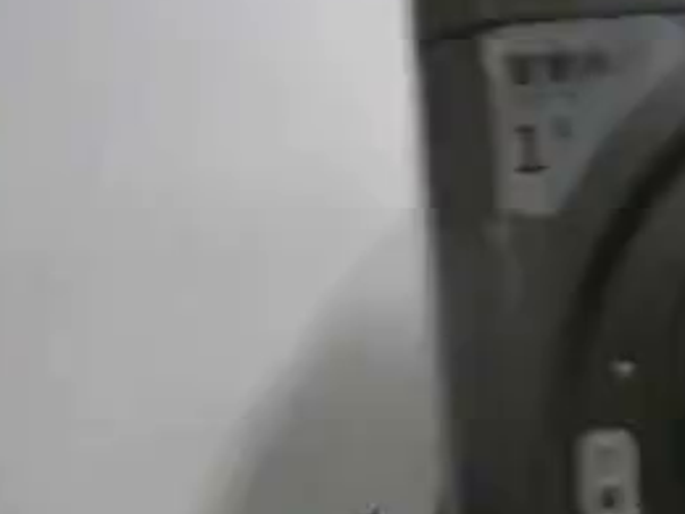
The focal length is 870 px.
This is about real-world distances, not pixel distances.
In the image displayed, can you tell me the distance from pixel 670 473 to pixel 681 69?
0.264m

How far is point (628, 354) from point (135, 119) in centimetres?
111.1

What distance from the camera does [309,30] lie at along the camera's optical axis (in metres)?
1.492

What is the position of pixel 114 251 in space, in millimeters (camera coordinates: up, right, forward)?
(4, -336, 1452)

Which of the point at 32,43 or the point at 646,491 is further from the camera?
the point at 32,43

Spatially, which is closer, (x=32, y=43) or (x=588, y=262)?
(x=588, y=262)

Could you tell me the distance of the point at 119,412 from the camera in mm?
1395

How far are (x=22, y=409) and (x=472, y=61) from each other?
1.059 metres

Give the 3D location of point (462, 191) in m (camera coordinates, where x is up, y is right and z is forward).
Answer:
(0.043, 0.080, 0.572)

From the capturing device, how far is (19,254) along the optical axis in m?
1.469

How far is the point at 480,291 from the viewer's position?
55.6 cm

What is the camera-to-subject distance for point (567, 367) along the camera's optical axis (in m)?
0.540

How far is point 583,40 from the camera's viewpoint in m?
0.565

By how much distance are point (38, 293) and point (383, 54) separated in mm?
650

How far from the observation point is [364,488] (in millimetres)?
1320

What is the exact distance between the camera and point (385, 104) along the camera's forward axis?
1446 millimetres

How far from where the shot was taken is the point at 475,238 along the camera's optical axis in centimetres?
56.2

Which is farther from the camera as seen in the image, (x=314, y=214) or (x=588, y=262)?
(x=314, y=214)

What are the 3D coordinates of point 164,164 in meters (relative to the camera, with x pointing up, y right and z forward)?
(0.140, -0.265, 1.473)

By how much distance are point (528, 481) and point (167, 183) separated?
3.392 feet

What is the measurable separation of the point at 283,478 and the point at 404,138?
0.562 m
